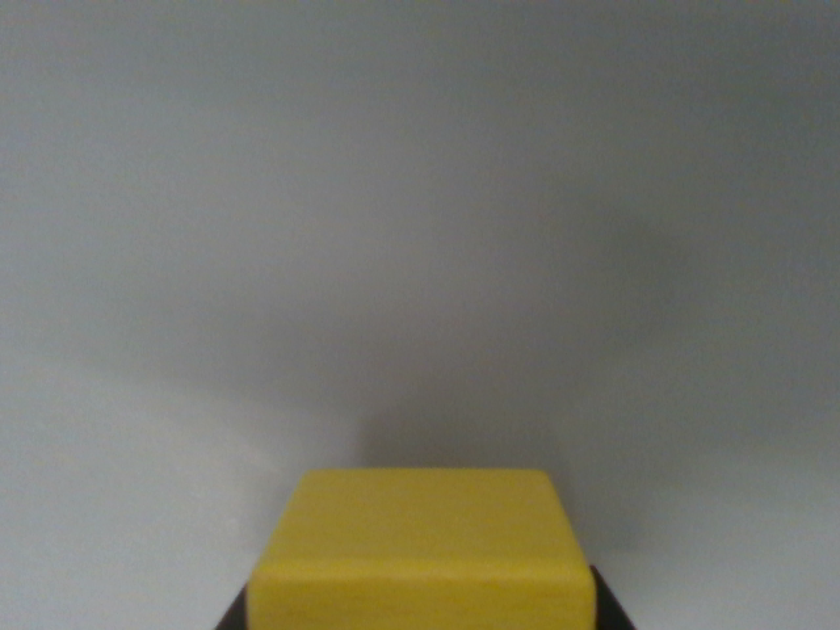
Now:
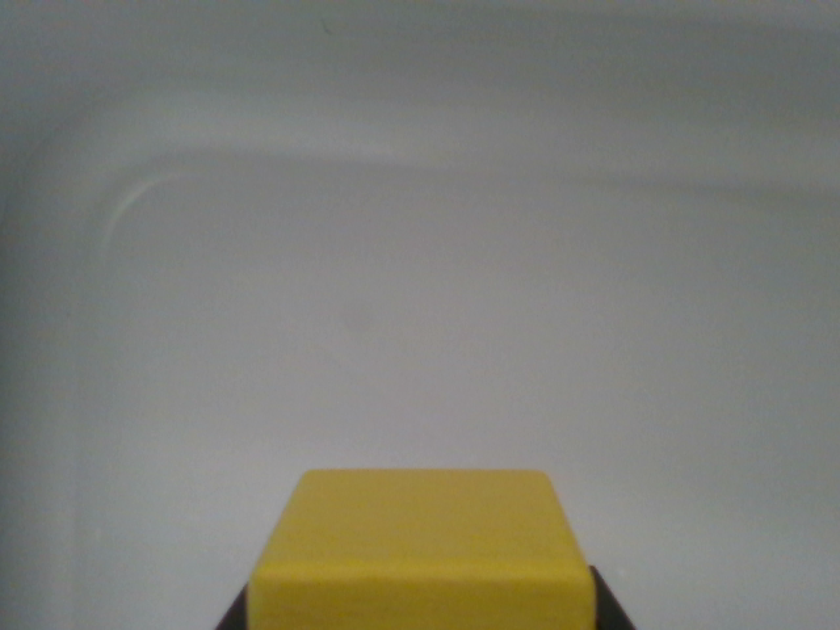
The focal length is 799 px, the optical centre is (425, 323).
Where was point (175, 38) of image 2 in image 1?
out of view
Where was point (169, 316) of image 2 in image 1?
out of view
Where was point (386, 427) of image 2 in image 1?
hidden
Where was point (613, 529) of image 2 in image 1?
out of view
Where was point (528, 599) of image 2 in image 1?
moved
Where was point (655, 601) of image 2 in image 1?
out of view
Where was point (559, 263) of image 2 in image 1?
[735, 227]
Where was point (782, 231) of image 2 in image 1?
out of view
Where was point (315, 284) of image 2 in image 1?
[162, 274]
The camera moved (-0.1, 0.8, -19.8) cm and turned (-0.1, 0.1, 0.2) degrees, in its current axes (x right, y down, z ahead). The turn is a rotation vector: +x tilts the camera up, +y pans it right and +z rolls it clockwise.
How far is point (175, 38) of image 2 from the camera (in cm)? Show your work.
Same point in image 1: out of view, so can't triangulate
Estimated depth ≈ 32.4 cm
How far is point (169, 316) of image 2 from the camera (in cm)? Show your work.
Same point in image 1: out of view, so can't triangulate
Estimated depth ≈ 35.2 cm
